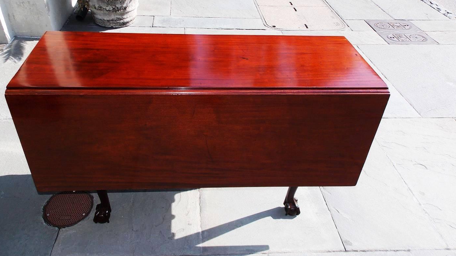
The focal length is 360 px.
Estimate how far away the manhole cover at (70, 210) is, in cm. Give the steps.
Opposite edges: (42, 209), (92, 209)
Actual size ~ 35.2 cm
Size in the image = 92 - 42 = 50 px
Depth = focal length * actual size / size in the image = 360 * 35.2 / 50 = 253.4 cm
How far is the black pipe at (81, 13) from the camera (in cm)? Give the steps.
Opposite edges: (85, 5), (77, 20)
Actual size ~ 23.8 cm
Size in the image = sqrt((85 - 77)**2 + (20 - 5)**2) = 17 px
Depth = focal length * actual size / size in the image = 360 * 23.8 / 17 = 504.0 cm
